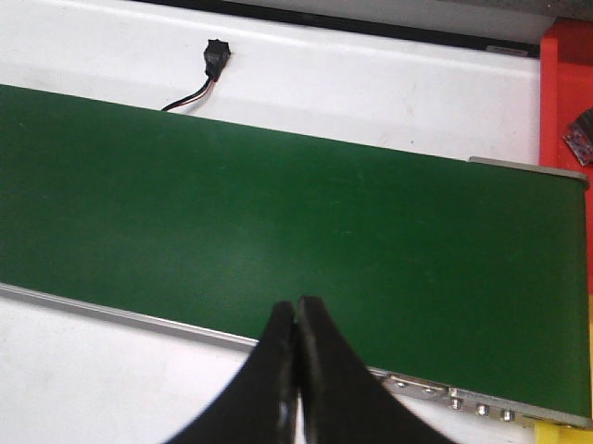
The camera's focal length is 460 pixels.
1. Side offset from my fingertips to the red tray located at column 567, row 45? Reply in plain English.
Around 9.5 inches right.
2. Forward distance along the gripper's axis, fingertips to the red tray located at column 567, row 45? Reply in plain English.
Roughly 13.6 inches ahead of the tips.
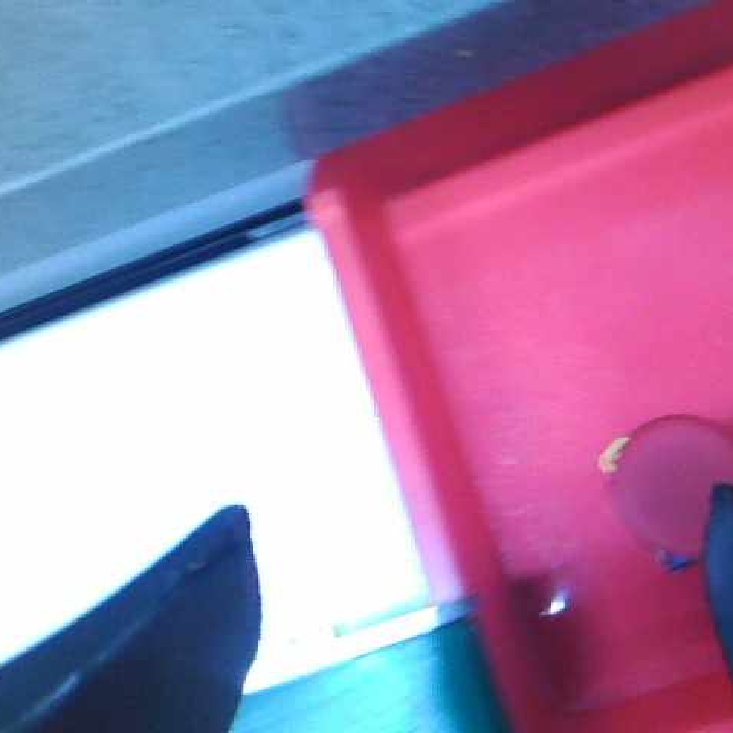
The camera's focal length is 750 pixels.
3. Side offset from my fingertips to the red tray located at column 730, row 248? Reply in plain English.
Around 3.7 inches right.
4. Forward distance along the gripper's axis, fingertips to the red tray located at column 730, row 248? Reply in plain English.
Roughly 7.5 inches ahead of the tips.
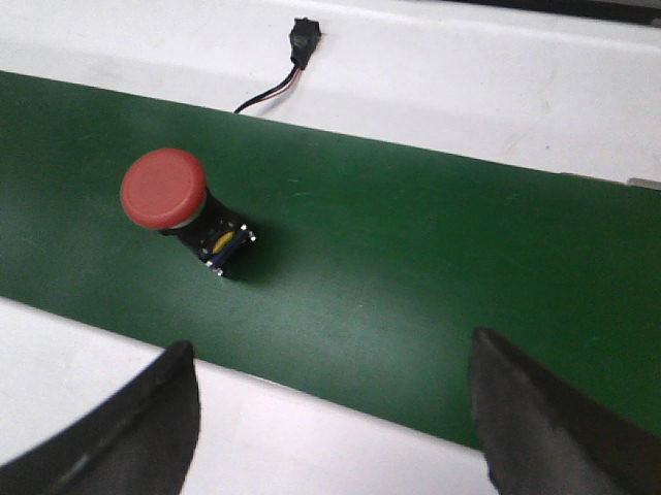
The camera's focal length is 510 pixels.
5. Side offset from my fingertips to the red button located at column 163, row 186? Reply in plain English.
Around 2.9 inches left.
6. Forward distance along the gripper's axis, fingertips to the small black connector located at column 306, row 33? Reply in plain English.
Roughly 13.3 inches ahead of the tips.
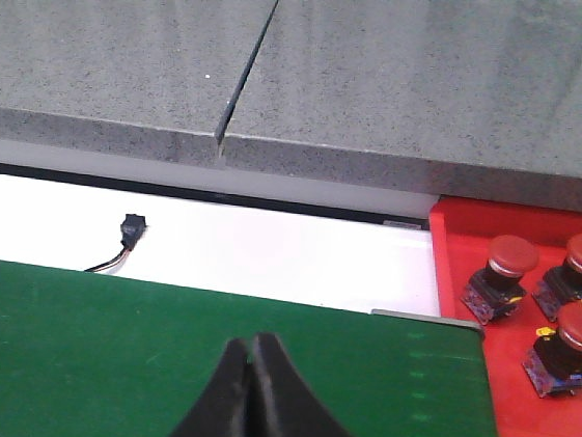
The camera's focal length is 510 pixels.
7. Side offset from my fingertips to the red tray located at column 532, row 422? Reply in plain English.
Around 8.2 inches right.
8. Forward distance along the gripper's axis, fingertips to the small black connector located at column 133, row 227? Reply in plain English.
Roughly 15.1 inches ahead of the tips.
